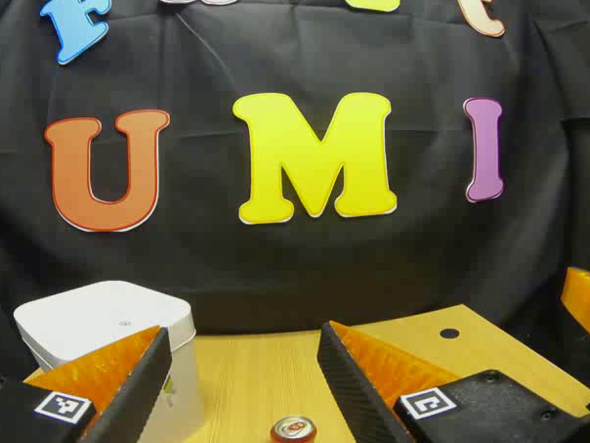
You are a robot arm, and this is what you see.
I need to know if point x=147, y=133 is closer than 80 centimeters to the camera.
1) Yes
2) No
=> 1) Yes
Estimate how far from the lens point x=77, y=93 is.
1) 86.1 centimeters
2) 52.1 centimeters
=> 2) 52.1 centimeters
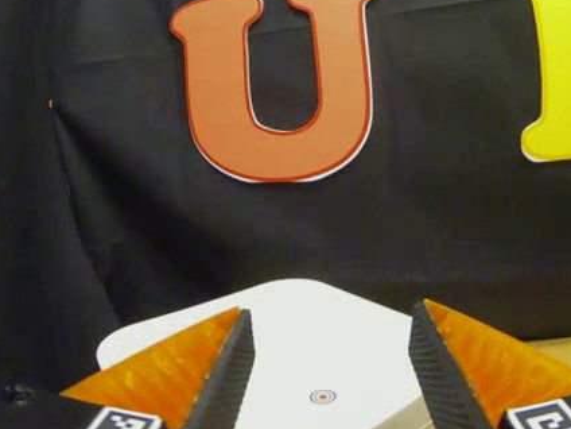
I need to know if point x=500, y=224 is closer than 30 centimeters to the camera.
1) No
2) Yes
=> 1) No
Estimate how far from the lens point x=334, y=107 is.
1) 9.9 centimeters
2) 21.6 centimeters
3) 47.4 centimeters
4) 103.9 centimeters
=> 3) 47.4 centimeters
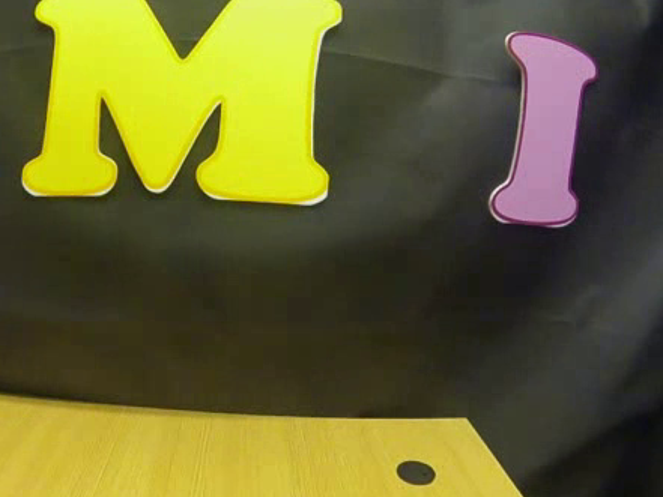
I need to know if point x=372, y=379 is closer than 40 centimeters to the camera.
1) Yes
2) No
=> 2) No
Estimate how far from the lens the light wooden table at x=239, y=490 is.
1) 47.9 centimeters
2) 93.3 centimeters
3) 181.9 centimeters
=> 1) 47.9 centimeters
